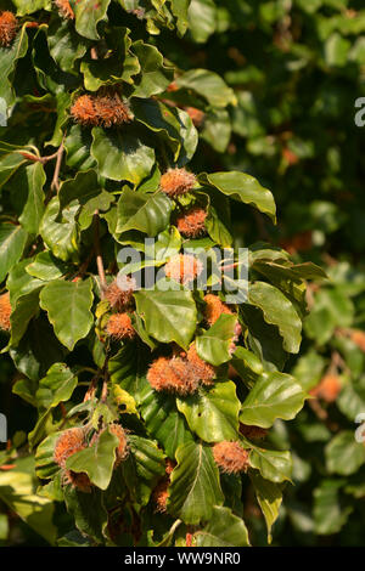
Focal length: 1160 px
The maximum extent of the spiky nut husk located at <68, 445> is roughly 30 mm.
From the image, the width of the green leaf located at <194, 484> is estimated at 34 mm.
Seen from the camera, the spiky nut husk located at <68, 445> lies at a depth of 790 mm.
The real-world distance between the green leaf located at <194, 484> and the spiky nut husk located at <68, 445> is approximately 92 mm.
Tip to tip, the green leaf located at <194, 484> measures about 57 mm.
